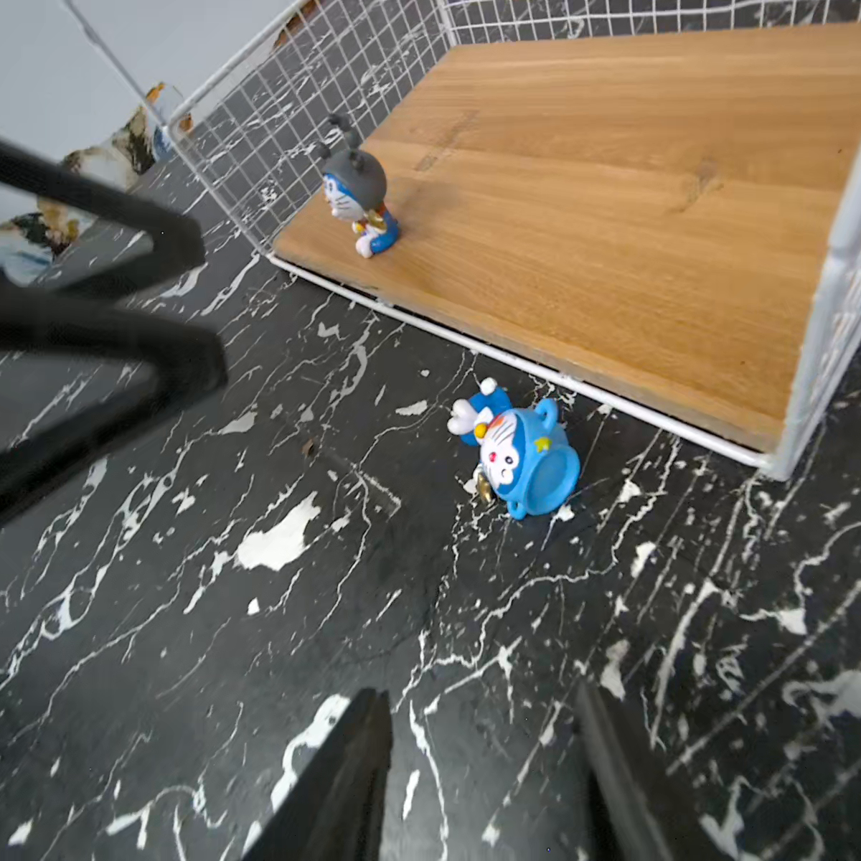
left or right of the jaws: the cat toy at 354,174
Left.
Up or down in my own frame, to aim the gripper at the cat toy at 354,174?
Up.
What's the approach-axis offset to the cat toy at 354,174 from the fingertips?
About 0.175 meters.
